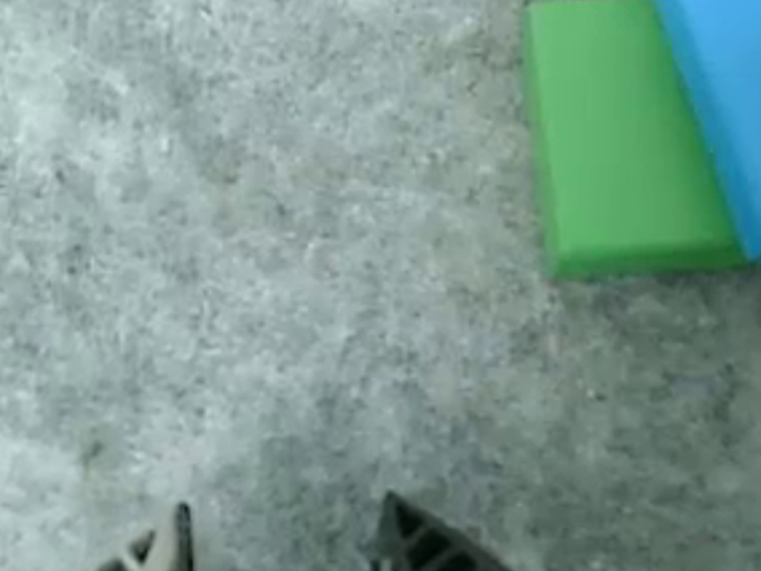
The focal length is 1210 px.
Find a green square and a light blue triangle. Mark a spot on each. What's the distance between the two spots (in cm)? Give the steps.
Green square: pixel (598, 151), depth ~ 14.3 cm
Light blue triangle: pixel (754, 33), depth ~ 13.7 cm
Gap across the image ~ 2.0 cm
Depth gap = 14.3 - 13.7 = 0.6 cm
Straight-line distance = sqrt(gap across the image**2 + depth gap**2) = sqrt(2.0**2 + 0.6**2) = 2.1 cm
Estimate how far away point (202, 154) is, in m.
0.156
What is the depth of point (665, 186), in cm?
14.1
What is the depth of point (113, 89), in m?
0.159
